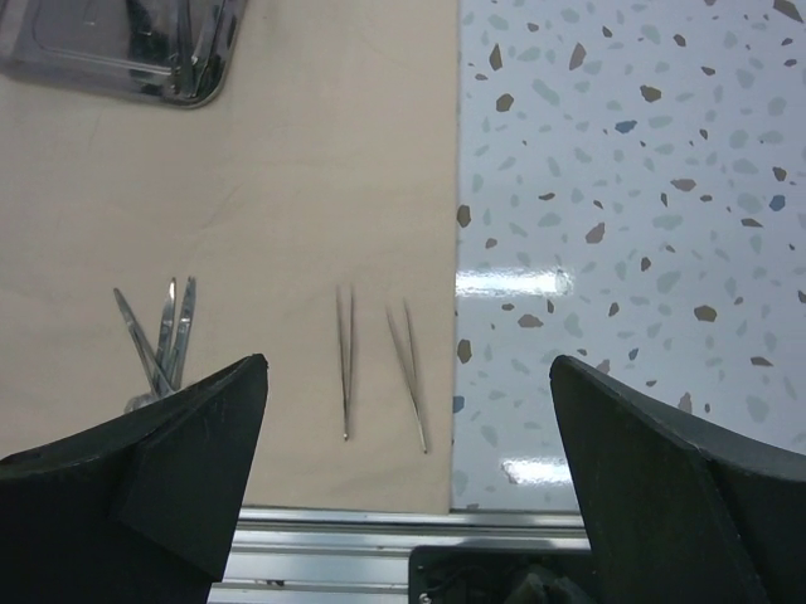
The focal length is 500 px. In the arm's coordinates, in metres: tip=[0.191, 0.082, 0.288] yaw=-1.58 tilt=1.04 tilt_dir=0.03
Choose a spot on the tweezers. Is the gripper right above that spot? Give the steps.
Tweezers: at (407, 357)
Spot straight below the gripper: (434, 382)
Offset right in the picture ≈ -0.024 m
Offset up in the picture ≈ 0.021 m
Picture right, in the arm's axes = (cos(yaw), sin(yaw)) = (cos(-1.58), sin(-1.58)) = (-0.009, -1.000)
Picture up, in the arm's axes = (-sin(yaw), cos(yaw)) = (1.000, -0.009)
Move = offset right × picture right + offset up × picture up = -0.024 × (-0.009, -1.000) + 0.021 × (1.000, -0.009) = (0.021, 0.024) m
New position = tip + move = (0.191, 0.082) + (0.021, 0.024) = (0.212, 0.106) m
Distance to move = √(0.021² + 0.024²) = 0.032 m
Lined up (within 0.02 m)? 0.032 ≥ 0.02, so no
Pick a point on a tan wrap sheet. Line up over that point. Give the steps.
Tan wrap sheet: at (290, 189)
Spot straight below the gripper: (434, 382)
Offset right in the picture ≈ -0.130 m
Offset up in the picture ≈ 0.172 m
Picture right, in the arm's axes = (cos(yaw), sin(yaw)) = (cos(-1.58), sin(-1.58)) = (-0.009, -1.000)
Picture up, in the arm's axes = (-sin(yaw), cos(yaw)) = (1.000, -0.009)
Move = offset right × picture right + offset up × picture up = -0.130 × (-0.009, -1.000) + 0.172 × (1.000, -0.009) = (0.173, 0.128) m
New position = tip + move = (0.191, 0.082) + (0.173, 0.128) = (0.364, 0.210) m
Distance to move = √(0.173² + 0.128²) = 0.215 m
Lined up already (within 0.02 m)? 0.215 ≥ 0.02, so no
